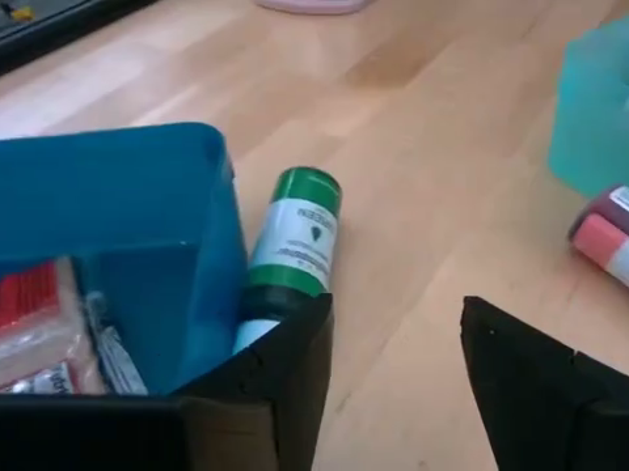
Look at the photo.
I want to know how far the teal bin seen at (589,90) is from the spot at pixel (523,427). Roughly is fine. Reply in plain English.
The teal bin seen at (589,90) and the spot at pixel (523,427) are 180 millimetres apart.
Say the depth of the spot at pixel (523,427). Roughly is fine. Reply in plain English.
The image puts the spot at pixel (523,427) at a depth of 70 millimetres.
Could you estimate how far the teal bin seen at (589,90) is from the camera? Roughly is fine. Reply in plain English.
The camera sees the teal bin seen at (589,90) at a depth of 187 millimetres.
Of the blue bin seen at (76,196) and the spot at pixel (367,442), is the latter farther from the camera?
nope
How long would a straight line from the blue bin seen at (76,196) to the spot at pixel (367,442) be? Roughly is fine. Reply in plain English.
The direct distance between the blue bin seen at (76,196) and the spot at pixel (367,442) works out to 170 millimetres.
